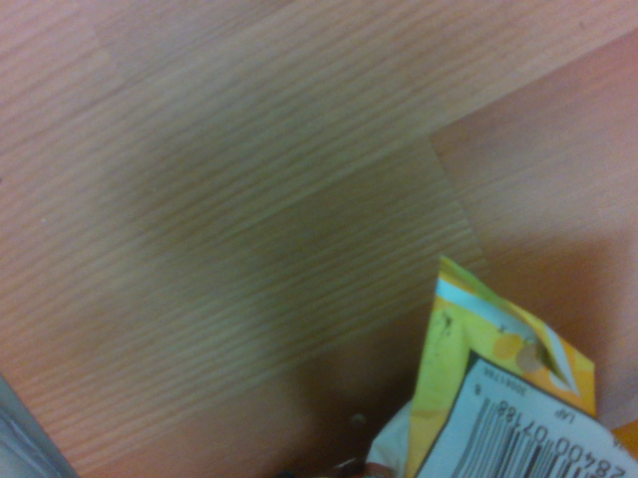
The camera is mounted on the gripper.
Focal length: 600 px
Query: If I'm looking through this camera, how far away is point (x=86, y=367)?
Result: Point (x=86, y=367) lies at roughly 18.3 cm from the camera.
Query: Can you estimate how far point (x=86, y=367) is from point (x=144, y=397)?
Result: Point (x=86, y=367) lies at a distance from point (x=144, y=397) of about 1.9 cm.
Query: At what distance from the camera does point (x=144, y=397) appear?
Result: In this image, the depth of point (x=144, y=397) is roughly 18.7 cm.
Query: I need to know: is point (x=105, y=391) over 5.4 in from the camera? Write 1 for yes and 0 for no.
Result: 1
